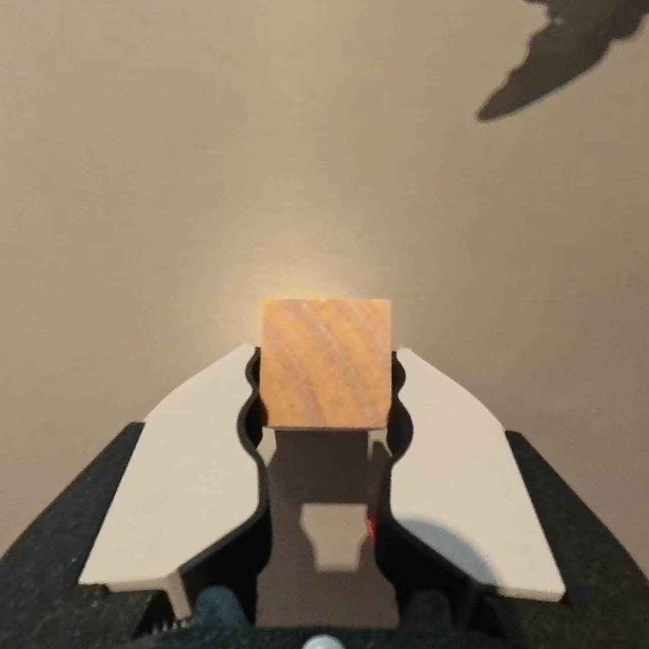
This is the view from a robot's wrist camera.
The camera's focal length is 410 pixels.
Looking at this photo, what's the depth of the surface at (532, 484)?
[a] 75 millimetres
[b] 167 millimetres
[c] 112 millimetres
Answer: a
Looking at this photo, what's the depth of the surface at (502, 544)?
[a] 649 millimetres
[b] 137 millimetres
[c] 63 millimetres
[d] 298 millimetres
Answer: c
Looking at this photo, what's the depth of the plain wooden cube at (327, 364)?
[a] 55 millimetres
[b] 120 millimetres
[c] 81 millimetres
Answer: b
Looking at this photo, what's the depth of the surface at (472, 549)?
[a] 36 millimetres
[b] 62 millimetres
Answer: b
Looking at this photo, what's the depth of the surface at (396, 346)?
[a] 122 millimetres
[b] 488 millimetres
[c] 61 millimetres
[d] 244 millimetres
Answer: d
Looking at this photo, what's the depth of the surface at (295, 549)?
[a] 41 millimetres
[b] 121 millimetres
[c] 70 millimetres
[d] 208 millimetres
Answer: d
